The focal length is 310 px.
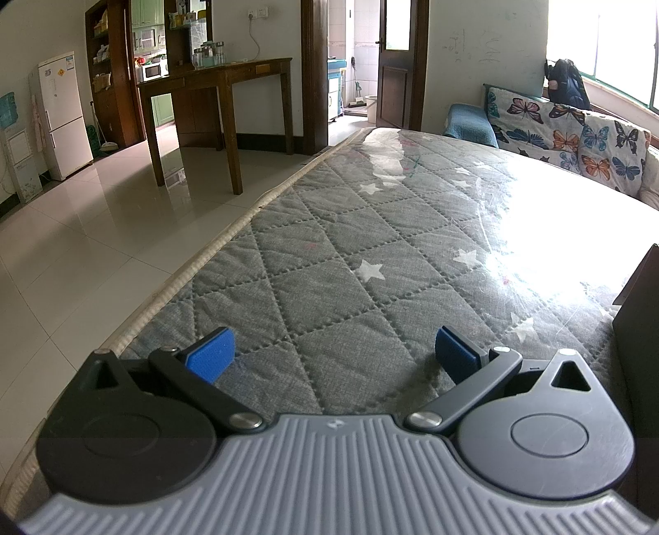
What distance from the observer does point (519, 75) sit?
1.403 m

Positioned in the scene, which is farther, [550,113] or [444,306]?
[550,113]

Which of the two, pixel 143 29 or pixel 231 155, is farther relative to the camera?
pixel 143 29

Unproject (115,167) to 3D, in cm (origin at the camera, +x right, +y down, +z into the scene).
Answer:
(-217.4, -88.4, 238.0)

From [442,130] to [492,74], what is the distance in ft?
1.711

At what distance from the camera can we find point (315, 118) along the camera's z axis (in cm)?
211.2

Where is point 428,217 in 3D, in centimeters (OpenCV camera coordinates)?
(8.1, -3.4, 26.0)

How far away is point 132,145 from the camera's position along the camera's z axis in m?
2.941

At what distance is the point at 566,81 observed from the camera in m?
1.200

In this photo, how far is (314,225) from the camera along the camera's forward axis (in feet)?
0.812

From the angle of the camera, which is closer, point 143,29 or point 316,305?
point 316,305

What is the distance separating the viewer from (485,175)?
0.349 meters

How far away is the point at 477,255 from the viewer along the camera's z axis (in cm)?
21.7

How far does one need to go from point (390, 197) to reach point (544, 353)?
0.196m

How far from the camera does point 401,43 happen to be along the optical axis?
6.799ft

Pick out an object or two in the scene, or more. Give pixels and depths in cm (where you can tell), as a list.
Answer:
- wooden table (230,110): 139.6 cm
- grey quilted table cover (350,254): 21.8 cm
- dark brown box-like wall (640,342)

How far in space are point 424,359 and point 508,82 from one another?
2007 mm

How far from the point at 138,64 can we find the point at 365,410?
4.658 m
